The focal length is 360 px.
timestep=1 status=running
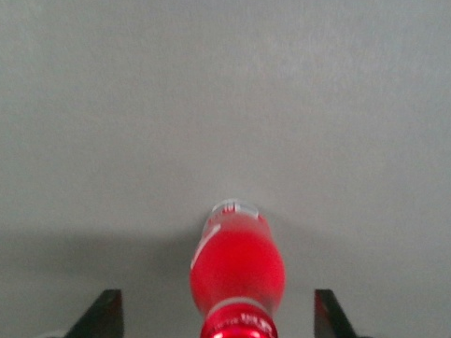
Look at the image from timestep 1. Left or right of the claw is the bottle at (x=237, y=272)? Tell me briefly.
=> Pretty sure it's right.
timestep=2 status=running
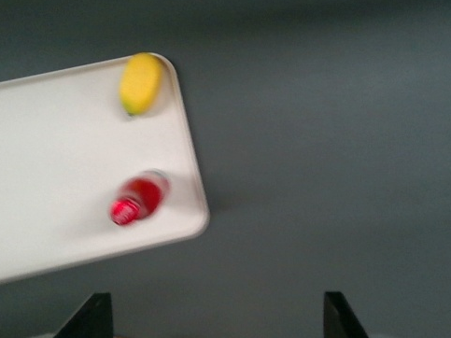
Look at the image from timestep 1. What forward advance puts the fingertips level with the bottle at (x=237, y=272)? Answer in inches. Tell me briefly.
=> 0.3 inches in the pointing direction.
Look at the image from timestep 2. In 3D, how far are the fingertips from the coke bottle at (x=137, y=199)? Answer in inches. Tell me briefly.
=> Approximately 10.8 inches.
